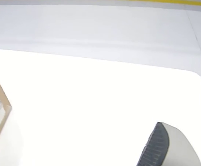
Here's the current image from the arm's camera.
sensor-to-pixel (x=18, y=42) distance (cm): 162
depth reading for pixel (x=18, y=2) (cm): 217
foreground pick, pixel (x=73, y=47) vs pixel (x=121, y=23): pixel (x=73, y=47)
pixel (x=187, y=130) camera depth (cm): 37
